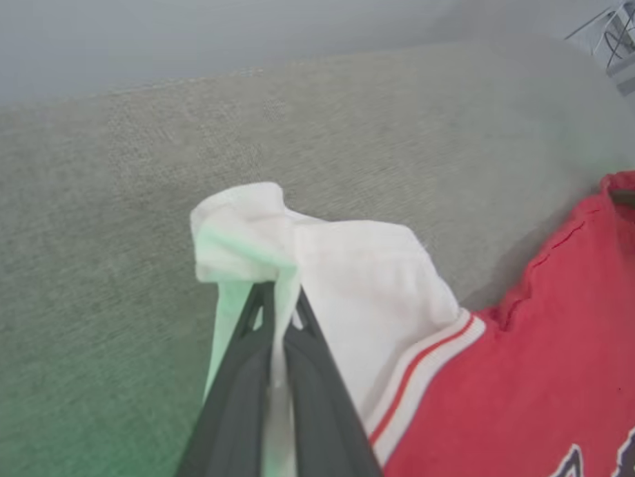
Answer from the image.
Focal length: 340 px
**Estimate the distance from the camera to point (107, 335).**
11.6 cm.

**Estimate the distance from the camera to point (187, 12).**
24.1 cm.

**Estimate the distance from the camera to point (41, 335).**
10.7 cm.

**Estimate the distance from the camera to point (117, 290).**
12.3 cm.

**Estimate the distance from the camera to point (12, 178).**
11.8 cm.

